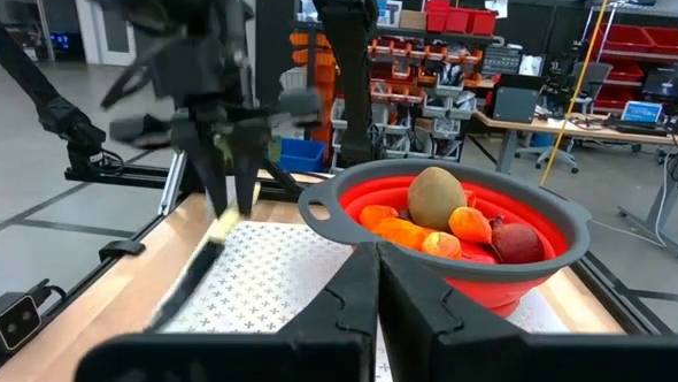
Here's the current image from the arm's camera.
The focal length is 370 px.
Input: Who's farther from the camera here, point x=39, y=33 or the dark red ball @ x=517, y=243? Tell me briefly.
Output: Point x=39, y=33, by depth.
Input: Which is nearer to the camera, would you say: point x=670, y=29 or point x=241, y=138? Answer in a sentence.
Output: That's point x=241, y=138.
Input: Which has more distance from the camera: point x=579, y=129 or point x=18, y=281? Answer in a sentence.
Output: My answer is point x=579, y=129.
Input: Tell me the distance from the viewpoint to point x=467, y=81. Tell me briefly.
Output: Roughly 2.29 m.
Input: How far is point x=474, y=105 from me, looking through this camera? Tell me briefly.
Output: Estimated at 2.26 m.
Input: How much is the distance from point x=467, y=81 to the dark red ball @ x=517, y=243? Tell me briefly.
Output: Roughly 2.24 m in a straight line.
